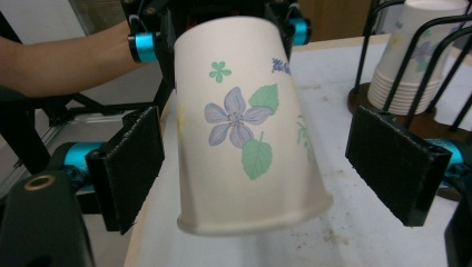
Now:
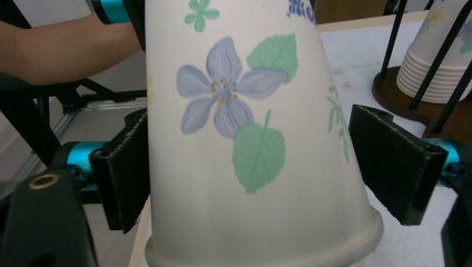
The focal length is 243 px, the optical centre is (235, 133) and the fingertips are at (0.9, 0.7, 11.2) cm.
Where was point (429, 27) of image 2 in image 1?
[390, 50]
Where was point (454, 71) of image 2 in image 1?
[411, 87]
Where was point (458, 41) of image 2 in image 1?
[413, 62]
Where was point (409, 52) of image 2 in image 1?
[376, 71]
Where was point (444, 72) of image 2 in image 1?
[404, 88]
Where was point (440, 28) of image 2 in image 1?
[399, 51]
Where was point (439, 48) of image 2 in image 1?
[398, 68]
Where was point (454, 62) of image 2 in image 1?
[411, 80]
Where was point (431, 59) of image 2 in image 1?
[393, 77]
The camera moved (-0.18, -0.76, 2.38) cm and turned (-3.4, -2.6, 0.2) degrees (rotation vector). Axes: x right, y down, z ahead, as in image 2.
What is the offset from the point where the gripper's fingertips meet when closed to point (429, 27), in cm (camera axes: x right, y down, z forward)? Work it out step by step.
Match in image 1: (390, 50)
Lens distortion: small
Without the rotation = (390, 50) rotated by (3.4, 2.6, -0.2) degrees = (410, 30)
Parallax in x = 410 - 429 = -19 px
Pixels from centre = 410 - 235 = 175 px
Depth = (focal length × move right - pixels from centre × move ahead) / parallax = (243 × (-0.18) - 175 × 2.38) / (-19) = (-43.74 - 416.5) / (-19) = -460.24 / (-19) = 24.2 cm
Right of the camera ≈ 19.5 cm
Down from the camera ≈ -10.7 cm
Offset = (right, down, depth) - fingertips = (19.5, -10.7, 24.2) - (0.9, 0.7, 11.2) = (18.6, -11.4, 13.0) cm
Would closing now pinch that exact spot? no
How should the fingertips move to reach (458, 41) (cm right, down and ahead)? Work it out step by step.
Match in image 1: (413, 62)
Lens distortion: small
Without the rotation = (413, 62) rotated by (3.4, 2.6, -0.2) degrees = (434, 42)
Parallax in x = 434 - 458 = -24 px
Pixels from centre = 434 - 235 = 199 px
Depth = (focal length × move right - pixels from centre × move ahead) / parallax = (243 × (-0.18) - 199 × 2.38) / (-24) = (-43.74 - 473.62) / (-24) = -517.36 / (-24) = 21.6 cm
Right of the camera = (x - centre x) × depth / focal length = (458 - 235) × 21.6 / 243 = 19.8 cm
Down from the camera = (y - centre y) × depth / focal length = (41 - 133) × 21.6 / 243 = -8.2 cm
Offset = (right, down, depth) - fingertips = (19.8, -8.2, 21.6) - (0.9, 0.7, 11.2) = (18.9, -8.9, 10.4) cm
Would closing now pinch that exact spot? no
